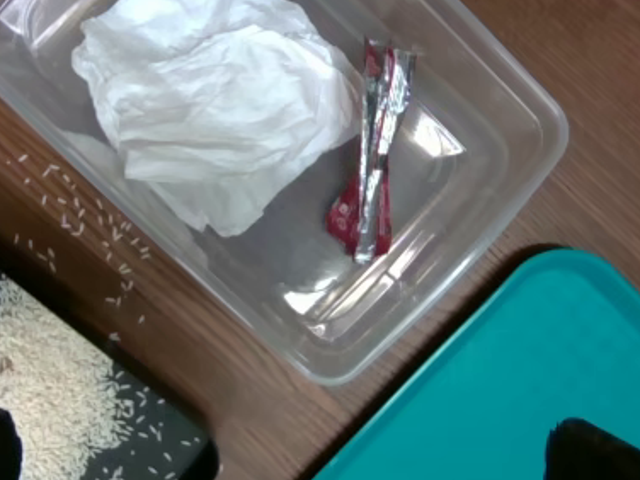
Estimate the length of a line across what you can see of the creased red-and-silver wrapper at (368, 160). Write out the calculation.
Real span: about 12.7 cm
Endpoints: (355, 260), (384, 44)
Span in pixels = sqrt((384 - 355)^2 + (260 - 44)^2) = 218 px
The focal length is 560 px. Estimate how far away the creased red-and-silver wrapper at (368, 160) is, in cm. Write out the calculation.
Distance = focal length * real span / span in pixels = 560 * 12.7 / 218 = 32.6 cm
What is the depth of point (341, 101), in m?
0.337
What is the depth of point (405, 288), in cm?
37.6
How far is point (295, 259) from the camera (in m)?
0.369
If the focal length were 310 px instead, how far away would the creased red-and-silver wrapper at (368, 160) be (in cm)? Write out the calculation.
Distance = focal length * real span / span in pixels = 310 * 12.7 / 218 = 18.1 cm
